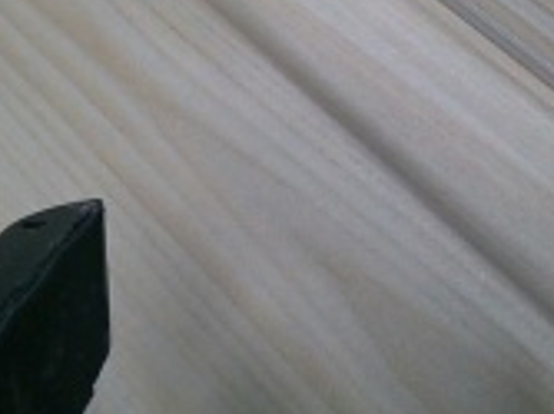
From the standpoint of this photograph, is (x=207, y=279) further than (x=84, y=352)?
Yes

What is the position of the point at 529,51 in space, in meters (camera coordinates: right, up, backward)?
(0.053, 0.033, -0.150)

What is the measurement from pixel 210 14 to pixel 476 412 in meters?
0.10

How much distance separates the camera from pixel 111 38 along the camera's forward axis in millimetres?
157

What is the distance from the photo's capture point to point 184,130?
0.482ft

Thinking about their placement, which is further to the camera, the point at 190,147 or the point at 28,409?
the point at 190,147

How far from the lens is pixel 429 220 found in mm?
136

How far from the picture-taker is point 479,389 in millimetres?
124

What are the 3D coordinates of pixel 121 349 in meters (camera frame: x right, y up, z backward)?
(-0.028, -0.026, -0.131)

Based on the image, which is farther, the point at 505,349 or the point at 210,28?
the point at 210,28

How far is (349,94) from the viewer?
148 mm

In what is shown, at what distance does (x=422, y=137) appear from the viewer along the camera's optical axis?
143mm

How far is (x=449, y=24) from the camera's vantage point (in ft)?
0.50

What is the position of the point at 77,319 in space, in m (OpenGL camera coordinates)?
(-0.022, -0.013, -0.082)

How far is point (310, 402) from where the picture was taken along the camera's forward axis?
0.12m

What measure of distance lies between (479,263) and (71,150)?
0.273 feet

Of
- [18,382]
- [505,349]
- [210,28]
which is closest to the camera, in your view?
[18,382]

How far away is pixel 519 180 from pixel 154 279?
7.2cm

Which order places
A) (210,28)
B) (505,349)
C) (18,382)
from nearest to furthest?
(18,382) → (505,349) → (210,28)

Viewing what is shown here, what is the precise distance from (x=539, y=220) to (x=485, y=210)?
0.01 m

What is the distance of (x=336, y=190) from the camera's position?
140 millimetres

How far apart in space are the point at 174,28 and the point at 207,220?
0.151ft
